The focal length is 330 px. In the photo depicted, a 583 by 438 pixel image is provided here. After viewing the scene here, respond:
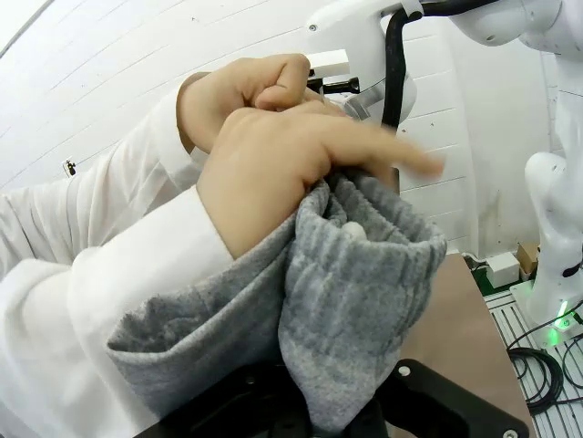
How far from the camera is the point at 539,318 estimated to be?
1.999 ft

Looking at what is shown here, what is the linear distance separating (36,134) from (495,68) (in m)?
2.914

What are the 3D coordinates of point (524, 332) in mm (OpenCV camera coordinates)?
(567, 264, 622)

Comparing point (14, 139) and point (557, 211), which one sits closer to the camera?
point (557, 211)

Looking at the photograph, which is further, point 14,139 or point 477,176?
point 14,139

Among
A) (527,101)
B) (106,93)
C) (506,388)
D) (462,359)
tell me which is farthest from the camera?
(106,93)

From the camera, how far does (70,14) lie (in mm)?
1407

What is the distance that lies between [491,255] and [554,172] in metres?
1.508

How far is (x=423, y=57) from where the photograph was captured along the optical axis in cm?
140.7

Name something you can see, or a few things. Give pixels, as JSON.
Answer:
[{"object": "gathered waistband", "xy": [351, 300]}]

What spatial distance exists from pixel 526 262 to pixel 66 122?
9.317 feet

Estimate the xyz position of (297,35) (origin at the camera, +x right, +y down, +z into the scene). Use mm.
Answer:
(38, -935, 1458)

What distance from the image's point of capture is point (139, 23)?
145.3 cm

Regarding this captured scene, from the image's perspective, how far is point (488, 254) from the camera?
1792mm

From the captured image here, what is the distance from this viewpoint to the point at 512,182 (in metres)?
1.573

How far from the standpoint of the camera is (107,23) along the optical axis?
4.750 ft

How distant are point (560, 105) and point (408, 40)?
109.4 cm

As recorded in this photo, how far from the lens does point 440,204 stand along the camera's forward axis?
1.720m
